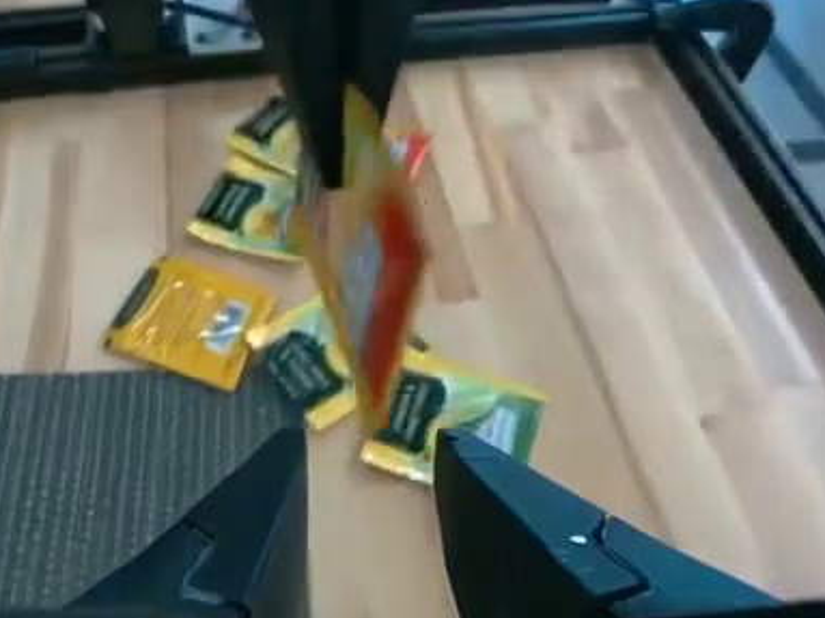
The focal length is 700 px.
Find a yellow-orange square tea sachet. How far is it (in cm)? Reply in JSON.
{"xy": [188, 315], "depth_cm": 37.1}
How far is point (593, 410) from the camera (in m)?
0.34
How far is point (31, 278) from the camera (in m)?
0.39
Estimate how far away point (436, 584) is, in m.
0.30
